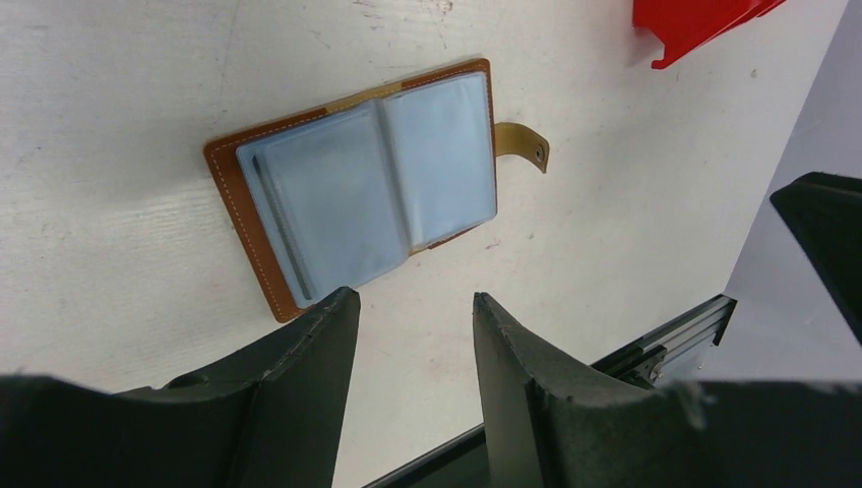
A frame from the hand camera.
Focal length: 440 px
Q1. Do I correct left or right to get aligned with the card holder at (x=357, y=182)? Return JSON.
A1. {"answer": "left"}

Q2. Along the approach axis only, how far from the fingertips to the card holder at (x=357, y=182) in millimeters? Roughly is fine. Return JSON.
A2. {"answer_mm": 87}

